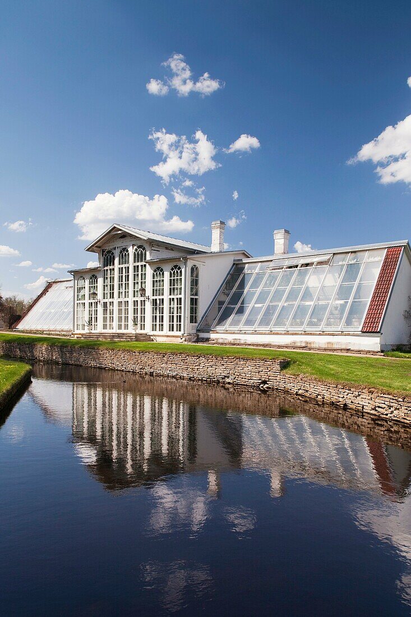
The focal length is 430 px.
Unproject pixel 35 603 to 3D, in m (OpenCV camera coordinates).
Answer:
(-2.10, 3.65, 5.28)

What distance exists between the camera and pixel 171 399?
60.2 feet

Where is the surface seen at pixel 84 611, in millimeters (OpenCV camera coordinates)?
(-1460, 3646, 5148)

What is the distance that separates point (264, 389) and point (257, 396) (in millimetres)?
1603

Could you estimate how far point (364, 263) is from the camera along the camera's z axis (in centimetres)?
2781

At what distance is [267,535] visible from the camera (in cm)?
691

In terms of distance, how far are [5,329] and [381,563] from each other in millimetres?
59529

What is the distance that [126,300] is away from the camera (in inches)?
1489

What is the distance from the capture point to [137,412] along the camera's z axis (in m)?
15.8

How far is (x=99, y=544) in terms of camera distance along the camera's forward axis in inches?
258

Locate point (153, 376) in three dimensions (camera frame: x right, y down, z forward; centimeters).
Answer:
(-317, 414, 2597)

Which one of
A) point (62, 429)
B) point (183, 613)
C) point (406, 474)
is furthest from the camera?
point (62, 429)

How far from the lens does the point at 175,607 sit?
5.21m

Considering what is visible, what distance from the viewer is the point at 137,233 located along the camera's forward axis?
35406 mm

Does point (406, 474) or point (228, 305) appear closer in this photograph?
point (406, 474)

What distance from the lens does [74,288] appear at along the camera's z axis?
43.0 meters

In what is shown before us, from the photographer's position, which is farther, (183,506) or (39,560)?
(183,506)

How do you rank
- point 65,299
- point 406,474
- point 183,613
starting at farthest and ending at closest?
point 65,299 > point 406,474 > point 183,613

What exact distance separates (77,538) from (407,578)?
4869 mm

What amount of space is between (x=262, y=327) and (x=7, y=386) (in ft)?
54.0

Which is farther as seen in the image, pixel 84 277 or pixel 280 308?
pixel 84 277

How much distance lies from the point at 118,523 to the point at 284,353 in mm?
16308

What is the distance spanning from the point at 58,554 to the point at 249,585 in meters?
2.81
